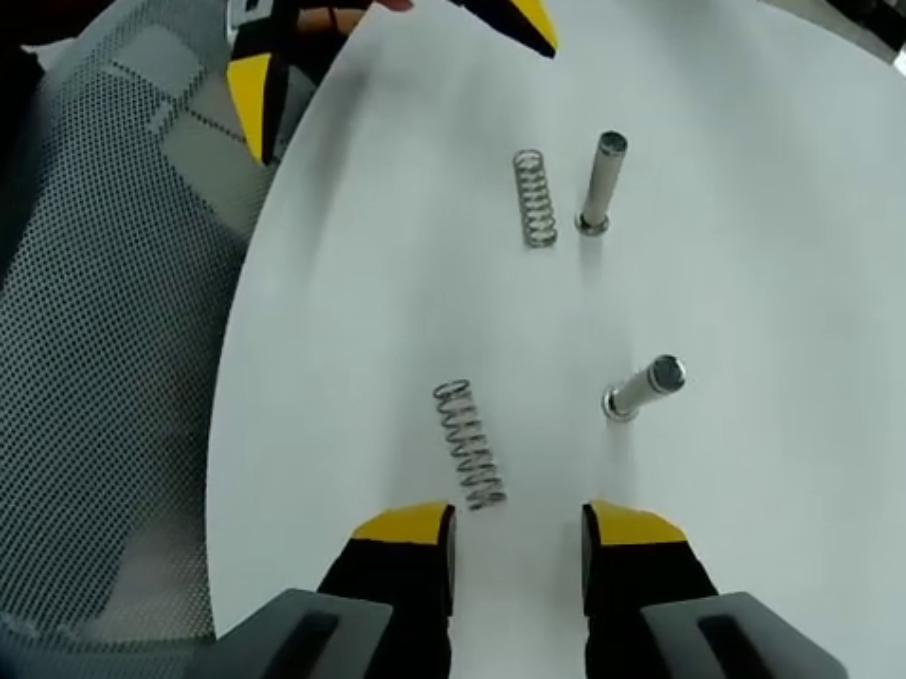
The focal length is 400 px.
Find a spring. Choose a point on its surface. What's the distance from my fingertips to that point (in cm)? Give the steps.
Where the fingertips would meet: at (515, 517), depth ≈ 12.5 cm
Spring: at (465, 439), depth ≈ 15.8 cm
Ahead = object depth - fingertip depth = 15.8 - 12.5 = 3.3 cm
Right of the fingertips ≈ -2.0 cm
Down from the fingertips ≈ -1.9 cm
Total distance = √(ahead² + right² + down²) = √(3.3² + (-2.0)² + (-1.9)²) = 4.3 cm
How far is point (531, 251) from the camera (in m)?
0.187
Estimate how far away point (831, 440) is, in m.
0.150
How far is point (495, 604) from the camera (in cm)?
13.6
